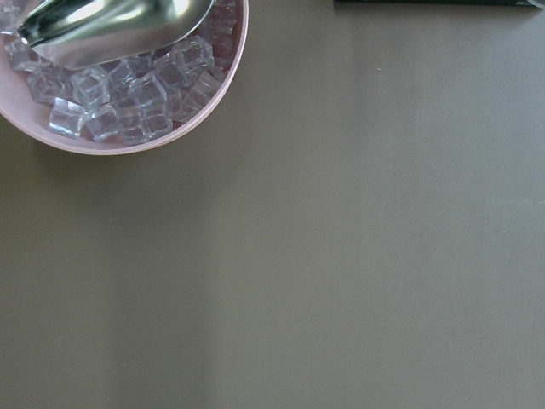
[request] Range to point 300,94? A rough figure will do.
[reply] Roughly 37 cm.
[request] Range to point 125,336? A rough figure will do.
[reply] Roughly 36 cm.
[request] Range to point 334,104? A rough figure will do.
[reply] Roughly 37 cm.
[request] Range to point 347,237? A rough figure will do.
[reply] Roughly 36 cm.
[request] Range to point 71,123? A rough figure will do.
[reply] Roughly 30 cm.
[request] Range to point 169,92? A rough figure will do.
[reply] Roughly 31 cm.
